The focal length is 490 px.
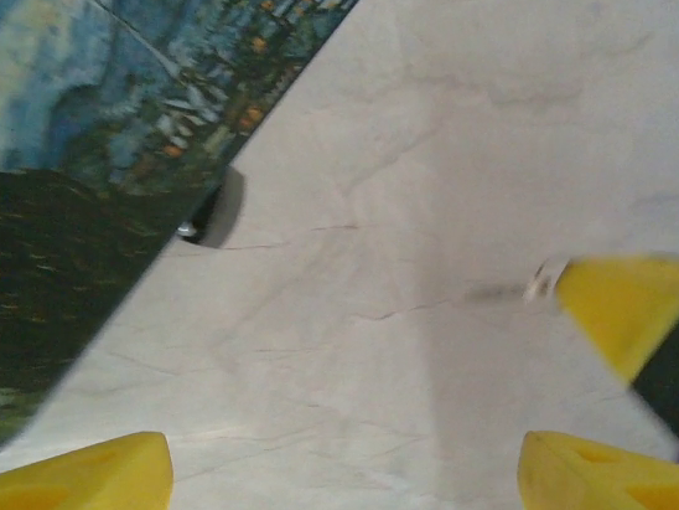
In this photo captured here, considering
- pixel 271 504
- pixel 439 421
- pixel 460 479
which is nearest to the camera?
pixel 271 504

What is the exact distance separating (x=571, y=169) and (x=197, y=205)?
0.293 metres

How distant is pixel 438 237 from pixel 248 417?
14.0 cm

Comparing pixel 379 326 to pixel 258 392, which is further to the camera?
pixel 379 326

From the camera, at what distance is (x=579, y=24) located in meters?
0.317

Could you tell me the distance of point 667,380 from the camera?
0.143m

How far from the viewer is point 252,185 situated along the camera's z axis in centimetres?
21.0

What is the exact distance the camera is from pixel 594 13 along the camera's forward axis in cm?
32.4

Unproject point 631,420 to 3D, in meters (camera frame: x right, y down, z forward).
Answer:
(0.275, 0.156, 0.448)

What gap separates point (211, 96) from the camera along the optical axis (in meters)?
0.122

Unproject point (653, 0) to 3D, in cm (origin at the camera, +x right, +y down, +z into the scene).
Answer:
(23.1, -18.6, 36.0)

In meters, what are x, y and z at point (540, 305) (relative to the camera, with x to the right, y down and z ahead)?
(0.142, 0.036, 0.340)

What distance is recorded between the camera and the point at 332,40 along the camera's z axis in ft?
0.727

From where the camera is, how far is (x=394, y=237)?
0.846 feet

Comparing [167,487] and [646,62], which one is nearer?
[167,487]

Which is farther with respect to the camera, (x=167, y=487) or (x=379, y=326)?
(x=379, y=326)

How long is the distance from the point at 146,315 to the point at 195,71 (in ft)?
0.361

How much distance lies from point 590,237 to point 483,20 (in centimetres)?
18.3

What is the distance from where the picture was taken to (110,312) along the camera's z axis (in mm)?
116

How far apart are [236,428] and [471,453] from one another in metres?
0.177

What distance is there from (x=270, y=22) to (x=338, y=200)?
11.5 cm

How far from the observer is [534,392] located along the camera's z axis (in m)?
0.352

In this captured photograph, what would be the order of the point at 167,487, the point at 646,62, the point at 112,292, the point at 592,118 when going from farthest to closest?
the point at 646,62 → the point at 592,118 → the point at 112,292 → the point at 167,487
